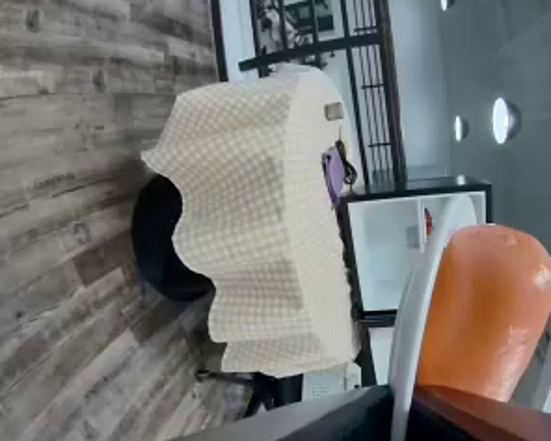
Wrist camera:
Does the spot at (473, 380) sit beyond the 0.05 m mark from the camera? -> Yes
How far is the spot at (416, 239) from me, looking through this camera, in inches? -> About 35.2 in from the camera.
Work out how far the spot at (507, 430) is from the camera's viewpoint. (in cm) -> 4.3 cm.
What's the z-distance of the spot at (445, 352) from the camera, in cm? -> 7.9 cm or so.
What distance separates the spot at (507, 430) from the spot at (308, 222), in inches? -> Just about 22.6 in.
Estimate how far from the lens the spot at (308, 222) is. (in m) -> Looks like 0.613 m.
